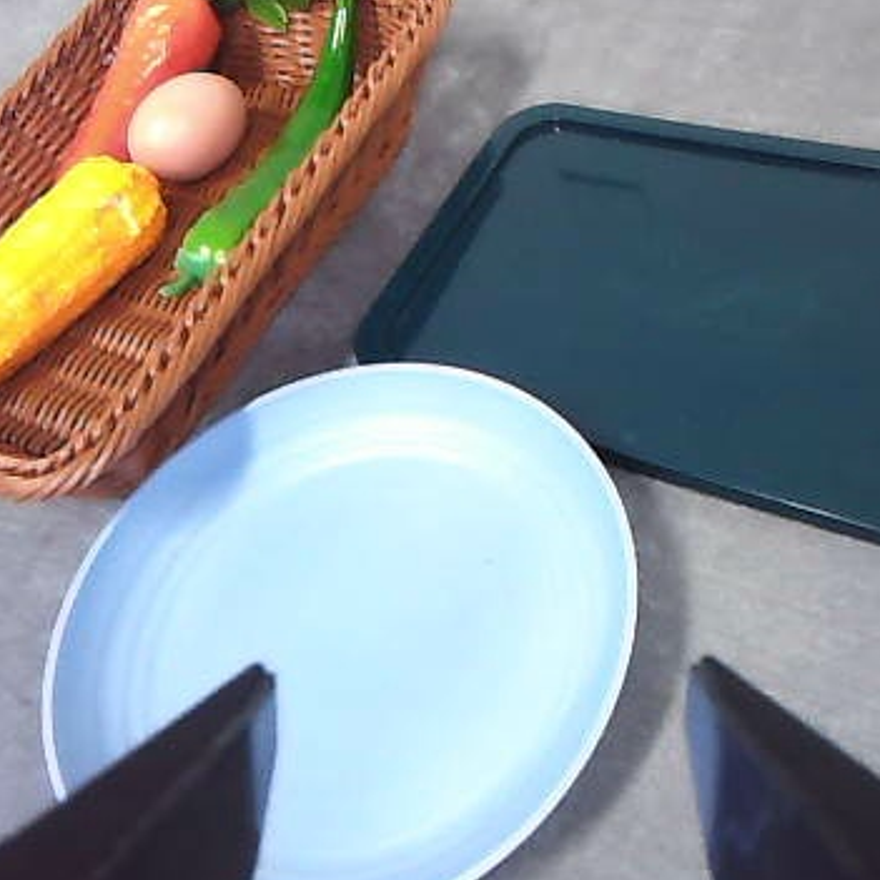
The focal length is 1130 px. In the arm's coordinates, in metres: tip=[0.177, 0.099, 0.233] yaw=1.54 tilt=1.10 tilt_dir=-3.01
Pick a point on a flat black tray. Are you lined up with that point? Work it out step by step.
Flat black tray: at (785, 324)
Where the gripper would land if lowered vertically: below the picture
Error right in the picture ≈ 0.055 m
Error up in the picture ≈ 0.233 m
Picture right, in the arm's axes = (cos(yaw), sin(yaw)) = (cos(1.54), sin(1.54)) = (0.031, 1.000)
Picture up, in the arm's axes = (-sin(yaw), cos(yaw)) = (-1.000, 0.031)
Move = error right × picture right + error up × picture up = 0.055 × (0.031, 1.000) + 0.233 × (-1.000, 0.031) = (-0.231, 0.062) m
New position = tip + move = (0.177, 0.099) + (-0.231, 0.062) = (-0.054, 0.161) m
Length of the move = √((-0.231)² + 0.062²) = 0.239 m
Lined up (within 0.02 m)? 0.239 ≥ 0.02, so no
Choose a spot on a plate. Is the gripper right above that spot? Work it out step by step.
Plate: at (347, 630)
Where the gripper would land if lowered vertically: below the picture
Error right in the picture ≈ -0.109 m
Error up in the picture ≈ 0.139 m
Picture right, in the arm's axes = (cos(yaw), sin(yaw)) = (cos(1.54), sin(1.54)) = (0.031, 1.000)
Picture up, in the arm's axes = (-sin(yaw), cos(yaw)) = (-1.000, 0.031)
Move = error right × picture right + error up × picture up = -0.109 × (0.031, 1.000) + 0.139 × (-1.000, 0.031) = (-0.142, -0.105) m
New position = tip + move = (0.177, 0.099) + (-0.142, -0.105) = (0.035, -0.006) m
Length of the move = √((-0.142)² + (-0.105)²) = 0.177 m
Lined up (within 0.02 m)? 0.177 ≥ 0.02, so no
